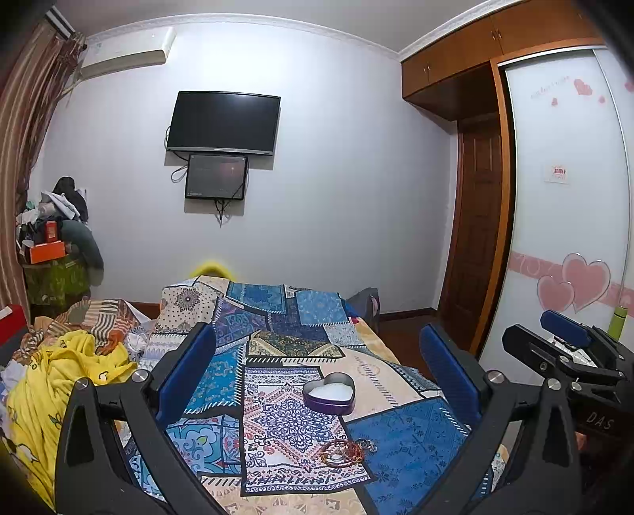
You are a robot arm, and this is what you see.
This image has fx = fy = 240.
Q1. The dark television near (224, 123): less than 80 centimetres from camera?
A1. no

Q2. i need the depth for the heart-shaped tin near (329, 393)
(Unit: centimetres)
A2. 40.4 centimetres

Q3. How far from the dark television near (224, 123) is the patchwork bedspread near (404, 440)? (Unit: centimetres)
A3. 172.4 centimetres

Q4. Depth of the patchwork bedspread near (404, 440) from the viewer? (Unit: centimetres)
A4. 28.3 centimetres

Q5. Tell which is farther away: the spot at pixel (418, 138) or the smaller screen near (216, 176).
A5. the spot at pixel (418, 138)

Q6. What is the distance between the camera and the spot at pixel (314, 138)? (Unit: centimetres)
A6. 161.5 centimetres

